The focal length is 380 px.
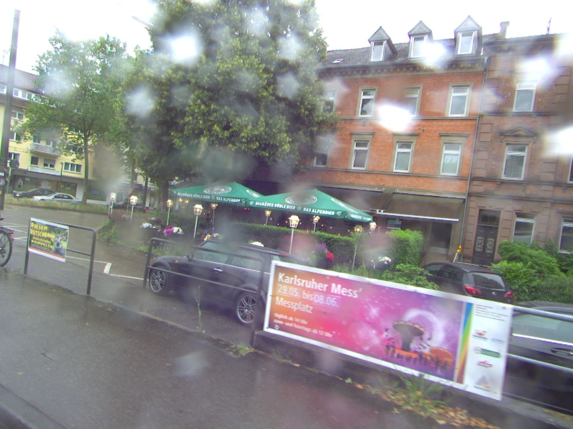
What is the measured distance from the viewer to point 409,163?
2477 centimetres

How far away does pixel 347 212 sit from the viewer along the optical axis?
13.1 metres

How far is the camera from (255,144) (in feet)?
62.5

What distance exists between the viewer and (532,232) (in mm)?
21742

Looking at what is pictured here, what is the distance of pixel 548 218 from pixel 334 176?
40.8ft

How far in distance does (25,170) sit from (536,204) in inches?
2250

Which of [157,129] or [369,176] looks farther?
[369,176]

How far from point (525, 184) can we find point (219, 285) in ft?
67.5

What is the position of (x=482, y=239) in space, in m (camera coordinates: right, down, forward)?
(11.35, 1.43, 22.69)

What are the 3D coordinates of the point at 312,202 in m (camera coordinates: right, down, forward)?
(0.98, -0.43, 14.35)

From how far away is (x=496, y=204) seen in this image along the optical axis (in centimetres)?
2225

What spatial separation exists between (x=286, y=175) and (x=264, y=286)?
17.0 metres

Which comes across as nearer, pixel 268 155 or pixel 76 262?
pixel 76 262

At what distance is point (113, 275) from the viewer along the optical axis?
1004 cm

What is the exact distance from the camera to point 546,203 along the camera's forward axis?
21.2m

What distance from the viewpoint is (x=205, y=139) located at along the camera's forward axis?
1822 centimetres

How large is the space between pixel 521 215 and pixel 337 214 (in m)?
14.2

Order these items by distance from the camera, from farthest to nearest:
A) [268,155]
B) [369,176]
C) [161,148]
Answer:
[369,176], [161,148], [268,155]

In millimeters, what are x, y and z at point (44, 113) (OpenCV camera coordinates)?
(-20702, -8331, 32059)

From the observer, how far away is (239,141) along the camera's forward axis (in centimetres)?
1867

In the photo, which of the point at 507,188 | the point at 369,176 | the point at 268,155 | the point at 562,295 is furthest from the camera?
the point at 369,176

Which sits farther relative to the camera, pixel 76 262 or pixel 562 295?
pixel 562 295

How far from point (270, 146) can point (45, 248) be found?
48.1 ft
